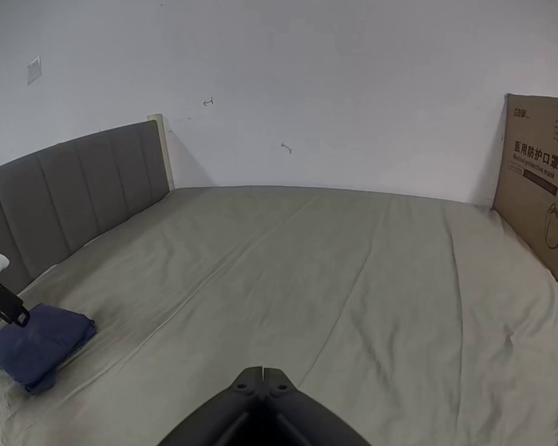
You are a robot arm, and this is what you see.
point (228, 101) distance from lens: 1074 mm
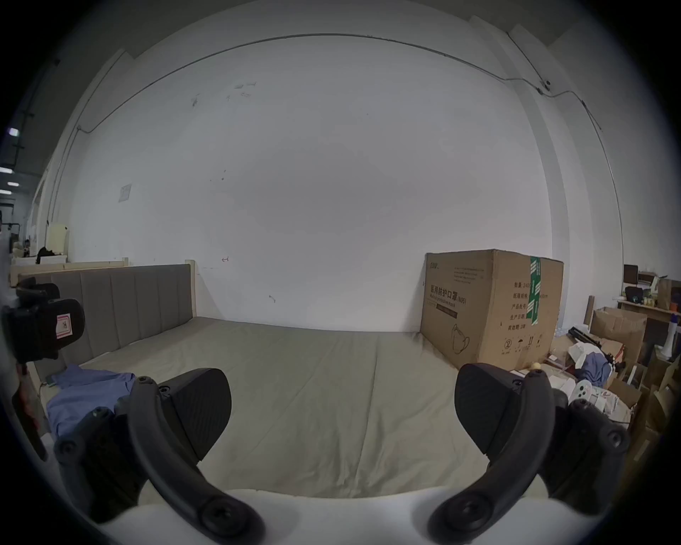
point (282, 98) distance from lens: 1092 mm
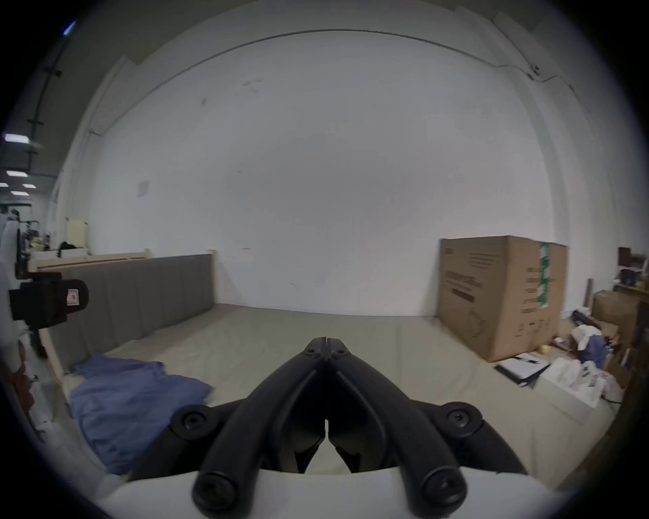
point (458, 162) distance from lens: 1008 mm
